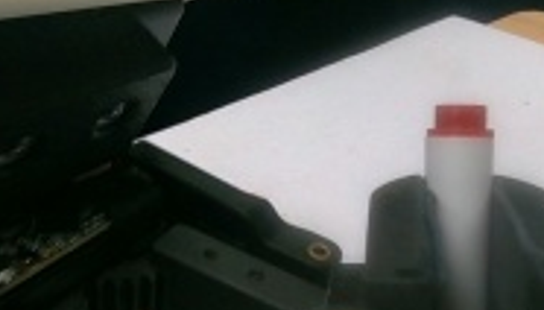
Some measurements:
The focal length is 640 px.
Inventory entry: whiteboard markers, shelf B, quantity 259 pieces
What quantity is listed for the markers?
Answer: 259 pieces
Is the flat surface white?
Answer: Yes, the flat surface is white.
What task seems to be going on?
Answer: A robot seems to be using a marker over a white sheet or board.
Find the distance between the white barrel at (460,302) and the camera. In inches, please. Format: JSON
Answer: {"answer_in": 4.2}
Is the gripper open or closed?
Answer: Closed around the marker
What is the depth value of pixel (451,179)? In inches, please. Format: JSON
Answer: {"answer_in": 4.1}
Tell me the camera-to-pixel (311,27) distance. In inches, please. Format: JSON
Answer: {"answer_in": 50.4}
